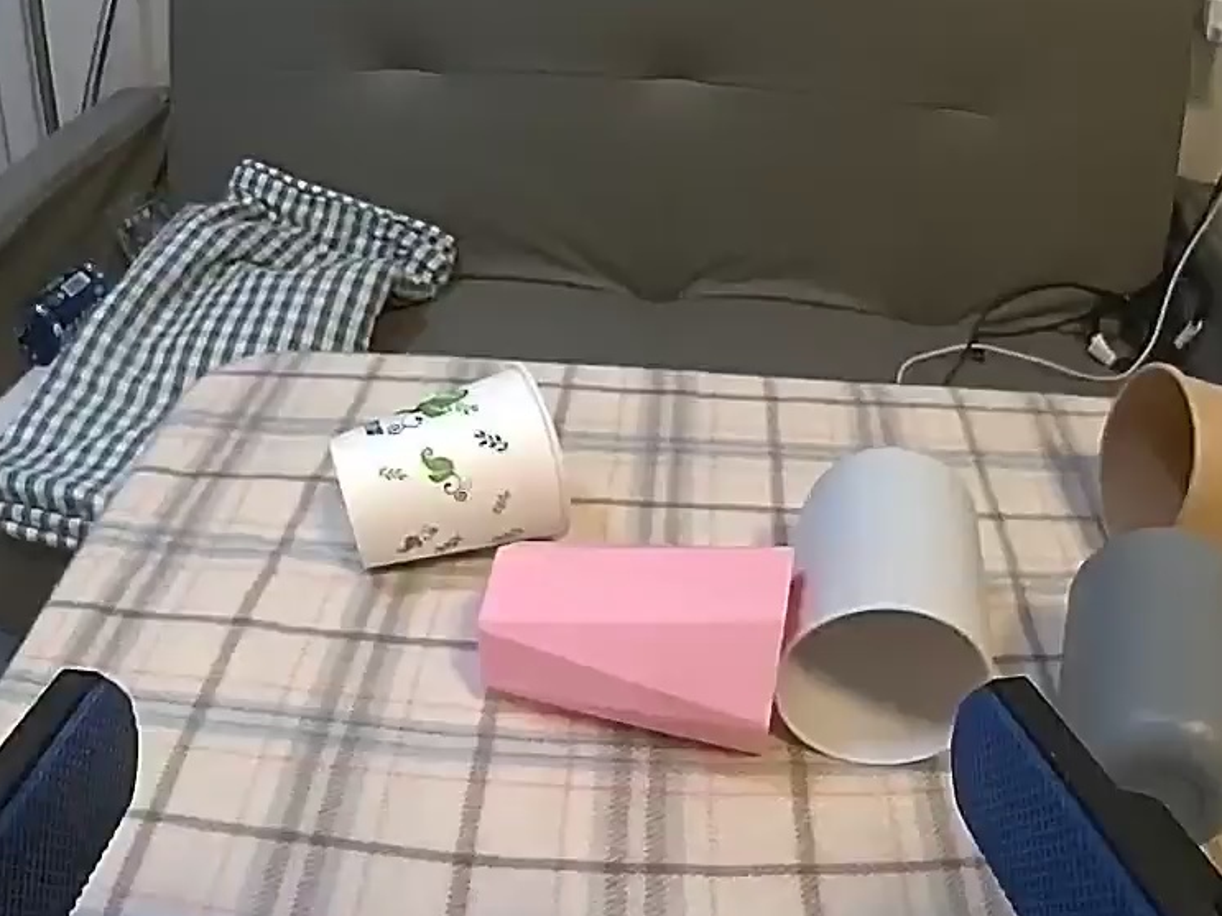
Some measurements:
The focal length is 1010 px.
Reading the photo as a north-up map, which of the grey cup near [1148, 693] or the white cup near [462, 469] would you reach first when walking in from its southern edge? the grey cup
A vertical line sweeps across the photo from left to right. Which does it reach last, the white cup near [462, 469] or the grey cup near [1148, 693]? the grey cup
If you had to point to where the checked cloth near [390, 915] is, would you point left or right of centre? left
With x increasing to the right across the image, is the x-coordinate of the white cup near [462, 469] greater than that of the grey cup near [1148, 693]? no
